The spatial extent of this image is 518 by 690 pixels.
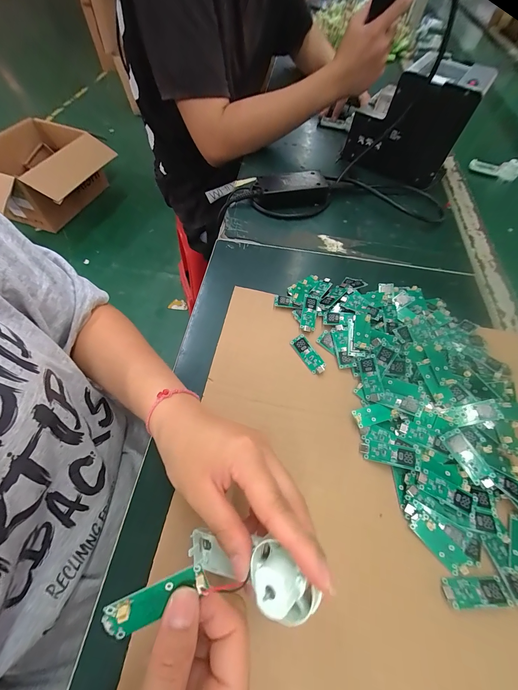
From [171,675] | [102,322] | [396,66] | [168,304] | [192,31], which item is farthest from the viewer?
[168,304]

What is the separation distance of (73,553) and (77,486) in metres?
0.062

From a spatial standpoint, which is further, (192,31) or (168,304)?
(168,304)

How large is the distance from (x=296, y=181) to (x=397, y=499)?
45.2 centimetres

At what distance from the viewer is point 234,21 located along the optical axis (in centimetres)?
46.8

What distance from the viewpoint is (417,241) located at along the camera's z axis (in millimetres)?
439

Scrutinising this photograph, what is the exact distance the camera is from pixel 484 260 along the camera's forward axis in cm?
42.5

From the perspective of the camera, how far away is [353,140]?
0.506 m

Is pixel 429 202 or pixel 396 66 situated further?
pixel 396 66

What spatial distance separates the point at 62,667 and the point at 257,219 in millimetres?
580

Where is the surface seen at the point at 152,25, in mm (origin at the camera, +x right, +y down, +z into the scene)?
(-165, -494, 414)

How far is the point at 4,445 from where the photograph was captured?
0.168 metres

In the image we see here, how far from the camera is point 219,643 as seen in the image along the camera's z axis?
13.8cm

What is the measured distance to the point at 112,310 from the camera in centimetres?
30.8

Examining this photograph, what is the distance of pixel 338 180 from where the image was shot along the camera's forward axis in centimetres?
47.5

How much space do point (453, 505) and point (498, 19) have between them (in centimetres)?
192.5

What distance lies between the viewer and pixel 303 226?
437 millimetres

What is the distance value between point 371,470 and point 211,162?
589 mm

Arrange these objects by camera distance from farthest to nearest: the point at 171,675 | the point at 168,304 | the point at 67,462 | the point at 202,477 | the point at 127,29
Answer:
the point at 168,304 > the point at 127,29 > the point at 67,462 > the point at 202,477 > the point at 171,675

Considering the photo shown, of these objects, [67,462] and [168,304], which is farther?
[168,304]

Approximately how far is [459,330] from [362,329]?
0.141m

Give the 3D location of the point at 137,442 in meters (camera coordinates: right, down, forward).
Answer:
(-0.154, 0.124, 0.339)

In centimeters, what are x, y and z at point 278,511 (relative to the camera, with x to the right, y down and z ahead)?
(1.0, 9.0, 14.4)
